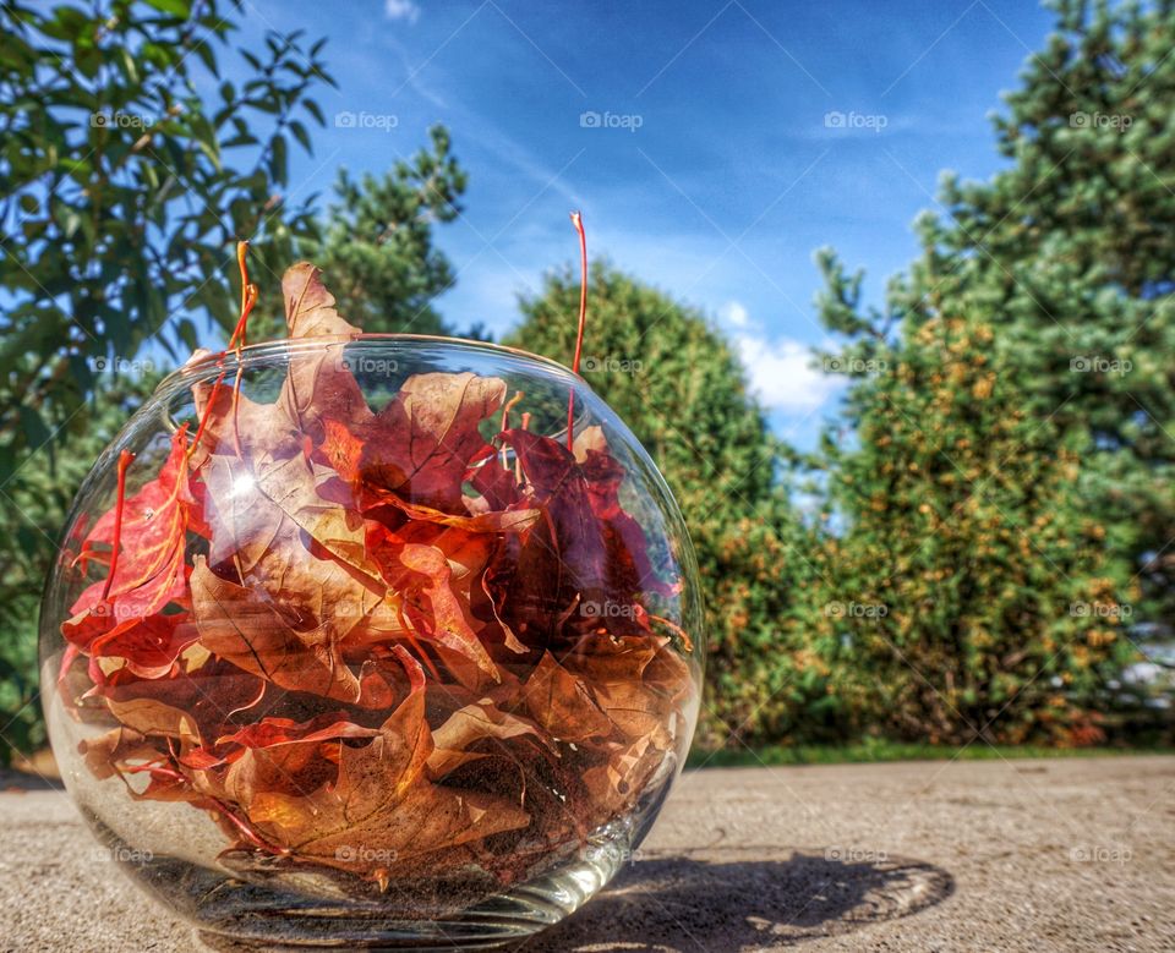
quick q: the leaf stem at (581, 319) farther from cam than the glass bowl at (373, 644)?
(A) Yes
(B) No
A
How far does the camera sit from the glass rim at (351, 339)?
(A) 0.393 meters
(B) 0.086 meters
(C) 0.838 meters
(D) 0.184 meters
A
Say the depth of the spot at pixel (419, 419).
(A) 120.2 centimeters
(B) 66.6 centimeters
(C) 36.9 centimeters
C
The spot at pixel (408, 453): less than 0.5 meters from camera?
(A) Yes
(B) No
A
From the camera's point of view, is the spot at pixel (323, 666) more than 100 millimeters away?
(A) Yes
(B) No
A
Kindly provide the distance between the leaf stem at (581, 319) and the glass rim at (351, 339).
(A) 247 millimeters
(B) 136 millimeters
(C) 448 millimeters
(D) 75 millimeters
D
